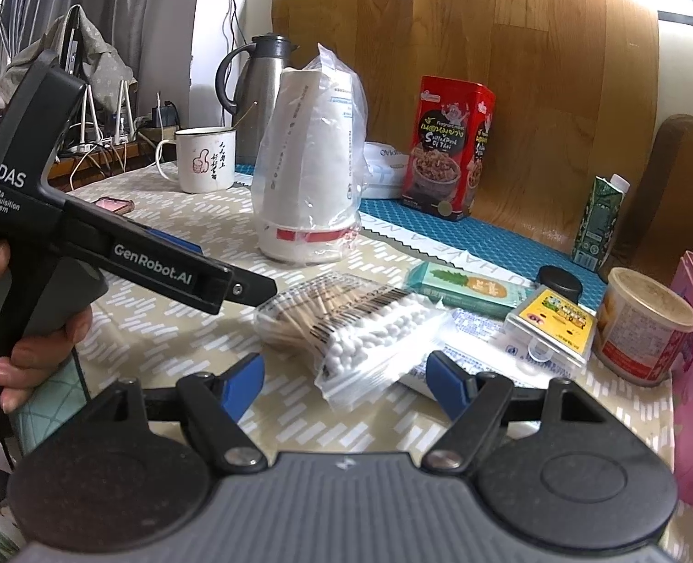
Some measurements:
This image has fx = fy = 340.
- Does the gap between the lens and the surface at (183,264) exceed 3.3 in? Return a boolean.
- True
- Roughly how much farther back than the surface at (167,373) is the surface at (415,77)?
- 13.4 in
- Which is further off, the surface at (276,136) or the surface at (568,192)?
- The surface at (568,192)
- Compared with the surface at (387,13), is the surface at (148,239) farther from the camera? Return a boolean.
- False
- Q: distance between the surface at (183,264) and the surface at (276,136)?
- 6.4 in
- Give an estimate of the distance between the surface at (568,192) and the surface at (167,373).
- 20.7 in
